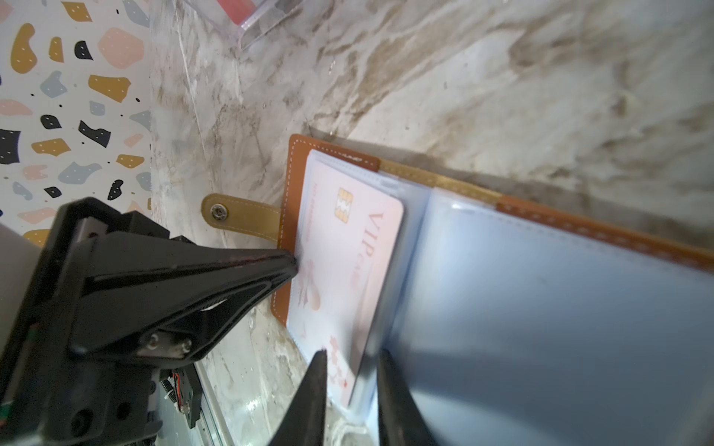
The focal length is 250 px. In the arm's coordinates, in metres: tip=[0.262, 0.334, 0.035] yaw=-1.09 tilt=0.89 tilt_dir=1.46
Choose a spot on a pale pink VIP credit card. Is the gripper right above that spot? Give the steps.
Pale pink VIP credit card: pixel (350, 216)
Going straight down, the gripper lands at: (354, 360)
Gap right in the image ~ 0.000 m
Gap up in the image ~ 0.052 m
Image right, in the arm's axes = (cos(yaw), sin(yaw)) = (cos(-1.09), sin(-1.09)) = (0.462, -0.887)
Image up, in the arm's axes = (-sin(yaw), cos(yaw)) = (0.887, 0.462)
Move = gap right * image right + gap up * image up = 0.000 * (0.462, -0.887) + 0.052 * (0.887, 0.462) = (0.046, 0.024) m
Goal = tip + move = (0.262, 0.334) + (0.046, 0.024) = (0.308, 0.358) m
Distance to move = sqrt(0.046**2 + 0.024**2) = 0.052 m
Lined up (within 0.02 m)? 0.052 >= 0.02, so no
